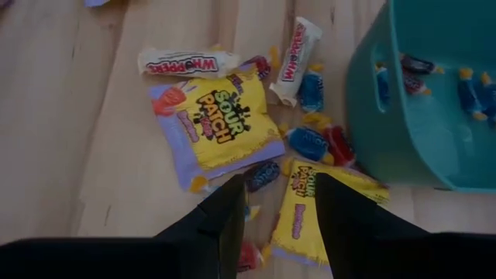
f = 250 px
Query: What's the distance from my viewpoint to the yellow packet at 219,128?
Result: Maybe 18.2 cm.
Query: Could you tell me whether the yellow packet at 219,128 would fit into a gap 3.7 cm wide? Reply YES or NO.
Result: NO
